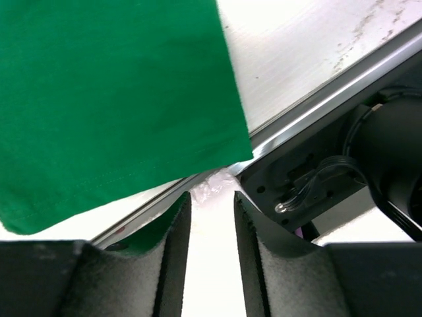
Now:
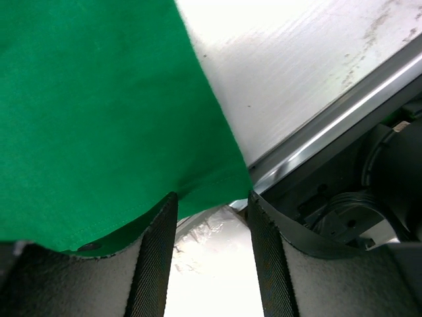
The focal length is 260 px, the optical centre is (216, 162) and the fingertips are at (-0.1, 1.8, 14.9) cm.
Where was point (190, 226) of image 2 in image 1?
[191, 186]
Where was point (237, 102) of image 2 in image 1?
[248, 73]
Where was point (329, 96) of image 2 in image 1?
[322, 78]
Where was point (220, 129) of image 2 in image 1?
[230, 94]
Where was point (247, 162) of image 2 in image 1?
[250, 128]
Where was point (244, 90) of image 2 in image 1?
[255, 62]
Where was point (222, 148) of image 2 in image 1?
[230, 112]
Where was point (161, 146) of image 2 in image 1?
[179, 104]
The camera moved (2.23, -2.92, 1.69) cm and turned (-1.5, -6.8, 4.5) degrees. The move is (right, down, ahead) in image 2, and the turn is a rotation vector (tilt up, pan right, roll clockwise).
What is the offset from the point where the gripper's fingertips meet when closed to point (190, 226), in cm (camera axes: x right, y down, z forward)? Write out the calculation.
Same point in image 1: (191, 186)
Lens distortion: small
With the camera's turn undone = (191, 186) rotated by (1.5, 6.8, -4.5) degrees = (224, 180)
Shift in y = 180 − 226 = -46 px
Pixels from centre = 180 − 162 = 18 px
Depth = (focal length × move down − pixels from centre × move ahead) / shift = (260 × (-2.92) − 18 × 1.69) / (-46) = (-759.2 − 30.42) / (-46) = -789.62 / (-46) = 17.2 cm
Right of the camera = (x − centre x) × depth / focal length = (190 − 216) × 17.2 / 260 = -1.7 cm
Down from the camera = (y − centre y) × depth / focal length = (226 − 162) × 17.2 / 260 = 4.2 cm
Offset = (right, down, depth) − fingertips = (-1.7, 4.2, 17.2) − (-0.1, 1.8, 14.9) = (-1.6, 2.4, 2.3) cm
If I closed now, would that point be between the fingertips? no
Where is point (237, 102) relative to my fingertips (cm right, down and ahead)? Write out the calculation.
Same point in image 1: (248, 73)
Lens distortion: small
With the camera's turn undone = (248, 73) rotated by (1.5, 6.8, -4.5) degrees = (273, 60)
Shift in y = 60 − 102 = -42 px
Pixels from centre = 60 − 162 = -102 px
Depth = (focal length × move down − pixels from centre × move ahead) / shift = (260 × (-2.92) − (-102) × 1.69) / (-42) = (-759.2 − (-172.38)) / (-42) = -586.82 / (-42) = 14.0 cm
Right of the camera = (x − centre x) × depth / focal length = (237 − 216) × 14.0 / 260 = 1.1 cm
Down from the camera = (y − centre y) × depth / focal length = (102 − 162) × 14.0 / 260 = -3.2 cm
Offset = (right, down, depth) − fingertips = (1.1, -3.2, 14.0) − (-0.1, 1.8, 14.9) = (1.2, -5.0, -0.9) cm
If I closed now, would that point be between the fingertips? no
